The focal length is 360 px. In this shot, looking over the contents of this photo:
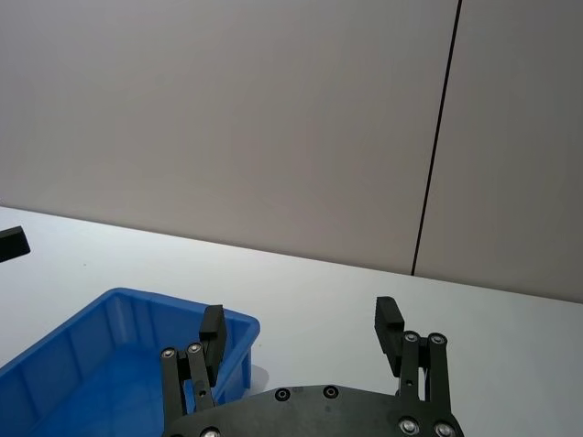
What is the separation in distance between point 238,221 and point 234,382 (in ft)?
1.132

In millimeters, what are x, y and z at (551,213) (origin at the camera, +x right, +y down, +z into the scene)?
(346, -6, 477)

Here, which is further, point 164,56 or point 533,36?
point 164,56

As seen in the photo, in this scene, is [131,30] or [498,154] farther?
[131,30]

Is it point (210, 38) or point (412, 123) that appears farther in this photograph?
point (210, 38)

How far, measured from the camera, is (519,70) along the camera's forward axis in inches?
16.98

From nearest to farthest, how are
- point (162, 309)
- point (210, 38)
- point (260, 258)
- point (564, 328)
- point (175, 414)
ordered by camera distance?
point (175, 414) → point (162, 309) → point (564, 328) → point (210, 38) → point (260, 258)

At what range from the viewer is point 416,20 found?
44.7 centimetres

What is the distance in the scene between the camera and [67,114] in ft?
2.123

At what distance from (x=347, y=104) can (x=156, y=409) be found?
43.4 cm

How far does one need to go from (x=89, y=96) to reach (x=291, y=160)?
374mm

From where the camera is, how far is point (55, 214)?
75.7 centimetres

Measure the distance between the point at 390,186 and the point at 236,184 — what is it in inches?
9.85

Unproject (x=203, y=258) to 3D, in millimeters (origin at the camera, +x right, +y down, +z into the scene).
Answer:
(-145, 67, 599)

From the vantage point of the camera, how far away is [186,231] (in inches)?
26.50

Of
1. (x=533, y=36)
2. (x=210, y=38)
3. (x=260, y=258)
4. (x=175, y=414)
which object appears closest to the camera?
(x=175, y=414)

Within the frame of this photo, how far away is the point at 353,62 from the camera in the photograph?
487mm

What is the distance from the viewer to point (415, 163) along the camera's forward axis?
51.0 cm

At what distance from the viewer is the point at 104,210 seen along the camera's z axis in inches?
28.03

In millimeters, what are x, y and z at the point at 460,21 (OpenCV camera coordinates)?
(204, -238, 433)

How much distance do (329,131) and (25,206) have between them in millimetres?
686

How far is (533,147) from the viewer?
45.6cm

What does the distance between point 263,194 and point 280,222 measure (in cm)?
5.4
